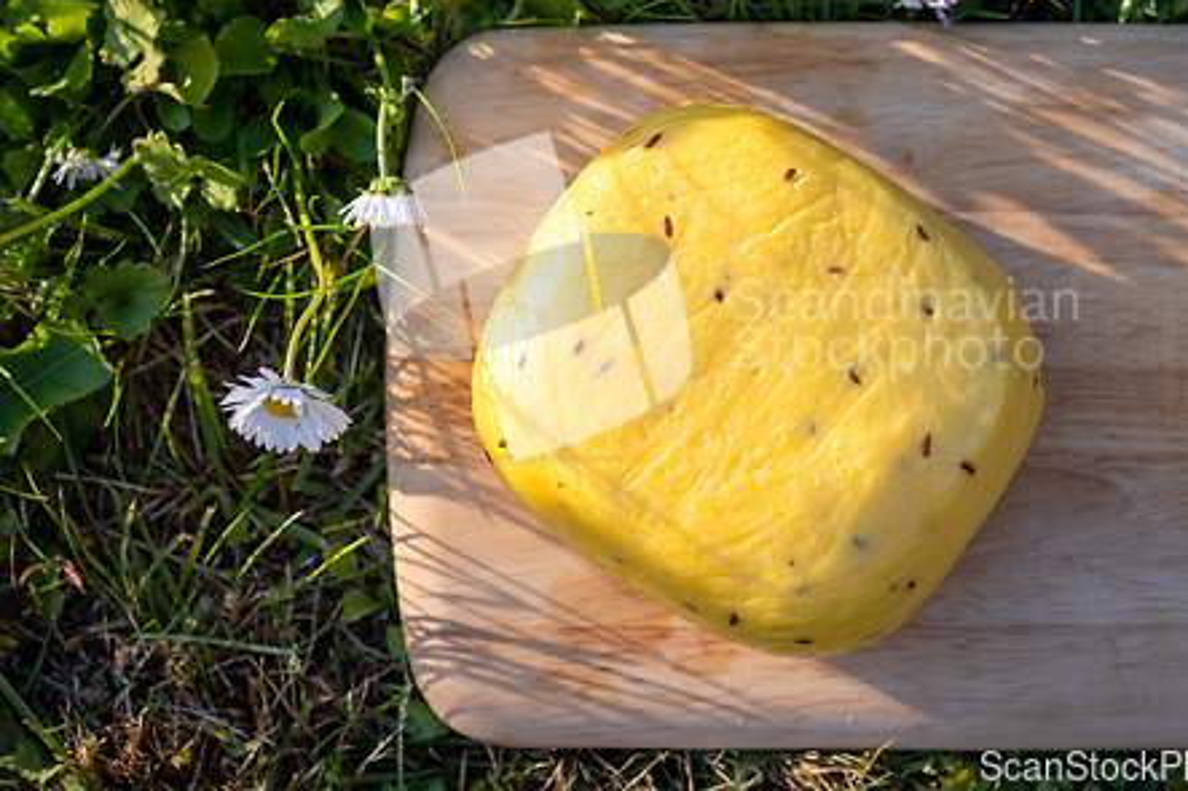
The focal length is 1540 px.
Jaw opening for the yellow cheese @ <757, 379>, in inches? 4.4 inches
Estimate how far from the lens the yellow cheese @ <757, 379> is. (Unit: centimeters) 32.9 centimeters
